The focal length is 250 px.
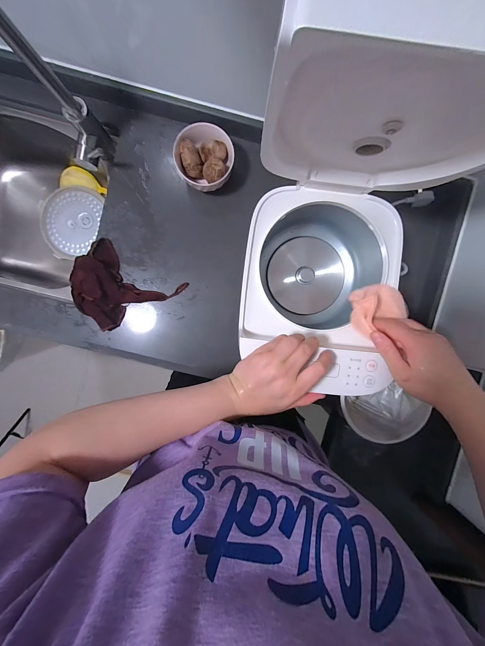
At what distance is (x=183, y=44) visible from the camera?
25.21 inches

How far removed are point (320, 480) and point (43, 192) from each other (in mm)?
1016

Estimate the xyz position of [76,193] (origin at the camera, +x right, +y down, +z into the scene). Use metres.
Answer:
(-0.470, -0.368, 0.707)

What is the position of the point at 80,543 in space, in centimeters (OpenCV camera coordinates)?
(-12.6, 17.2, 19.5)

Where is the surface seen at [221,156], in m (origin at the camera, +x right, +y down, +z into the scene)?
(-0.041, -0.325, 0.487)

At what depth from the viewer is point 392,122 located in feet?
0.760

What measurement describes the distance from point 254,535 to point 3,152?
3.373 feet

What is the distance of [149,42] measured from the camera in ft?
1.862

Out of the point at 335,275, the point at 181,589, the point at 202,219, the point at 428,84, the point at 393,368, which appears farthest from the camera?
the point at 202,219

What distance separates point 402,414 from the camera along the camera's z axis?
0.483 m

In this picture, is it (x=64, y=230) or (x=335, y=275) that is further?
(x=64, y=230)

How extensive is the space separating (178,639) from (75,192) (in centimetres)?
90.0

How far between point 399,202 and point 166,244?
0.506 metres

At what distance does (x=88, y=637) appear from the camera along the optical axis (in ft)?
0.427

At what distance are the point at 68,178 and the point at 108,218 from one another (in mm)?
317

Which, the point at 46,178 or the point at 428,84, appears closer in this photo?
the point at 428,84

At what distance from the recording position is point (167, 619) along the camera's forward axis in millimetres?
137

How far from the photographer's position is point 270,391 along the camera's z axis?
1.015 ft

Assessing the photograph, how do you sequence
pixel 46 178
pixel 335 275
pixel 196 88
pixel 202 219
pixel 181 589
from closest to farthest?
pixel 181 589
pixel 335 275
pixel 202 219
pixel 196 88
pixel 46 178

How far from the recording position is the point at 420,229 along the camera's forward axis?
0.561 meters

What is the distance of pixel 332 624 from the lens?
0.153 m

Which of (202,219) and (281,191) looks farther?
(202,219)

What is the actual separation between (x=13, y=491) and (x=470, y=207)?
2.605ft
